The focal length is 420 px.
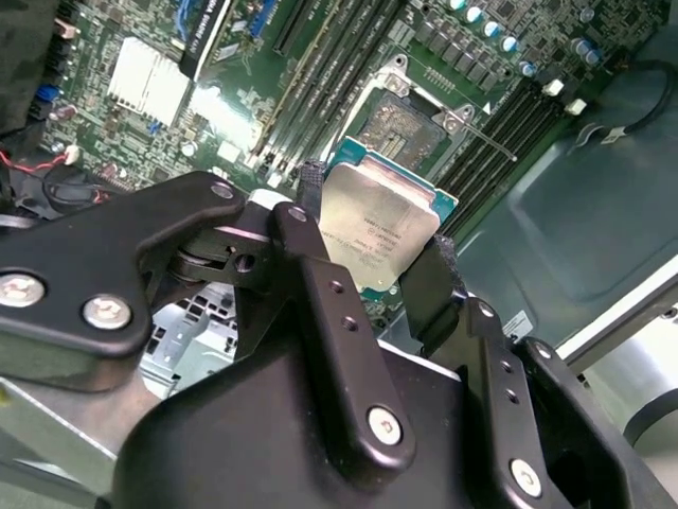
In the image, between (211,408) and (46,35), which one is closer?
(211,408)

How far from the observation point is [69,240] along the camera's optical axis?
0.225ft

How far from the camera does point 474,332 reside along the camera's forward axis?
106 mm

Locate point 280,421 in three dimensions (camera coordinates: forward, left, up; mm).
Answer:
(63, 8, -25)

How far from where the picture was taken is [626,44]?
0.836 ft

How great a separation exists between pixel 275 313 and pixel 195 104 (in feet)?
0.789

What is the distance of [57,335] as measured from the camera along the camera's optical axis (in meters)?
0.054

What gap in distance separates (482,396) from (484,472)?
0.68 inches

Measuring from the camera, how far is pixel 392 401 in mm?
66

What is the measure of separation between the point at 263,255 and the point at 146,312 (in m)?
0.042

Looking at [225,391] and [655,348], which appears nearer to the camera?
[225,391]

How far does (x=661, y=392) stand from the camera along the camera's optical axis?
319 millimetres

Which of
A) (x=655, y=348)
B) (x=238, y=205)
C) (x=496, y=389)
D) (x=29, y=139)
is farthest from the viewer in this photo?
(x=655, y=348)

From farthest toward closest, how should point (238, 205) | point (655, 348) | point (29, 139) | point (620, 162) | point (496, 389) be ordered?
point (655, 348) → point (29, 139) → point (620, 162) → point (238, 205) → point (496, 389)

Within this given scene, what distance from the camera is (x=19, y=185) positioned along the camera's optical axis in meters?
0.304

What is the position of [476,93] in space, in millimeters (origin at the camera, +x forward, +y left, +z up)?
(274, -91, 104)

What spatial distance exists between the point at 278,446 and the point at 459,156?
10.70 inches

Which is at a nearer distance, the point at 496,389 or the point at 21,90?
the point at 496,389

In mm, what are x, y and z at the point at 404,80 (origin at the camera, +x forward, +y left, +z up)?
(269, -43, 111)

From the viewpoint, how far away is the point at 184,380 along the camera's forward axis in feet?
1.018

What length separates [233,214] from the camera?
101mm

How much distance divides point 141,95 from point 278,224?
0.753 feet

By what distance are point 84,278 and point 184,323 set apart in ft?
0.980
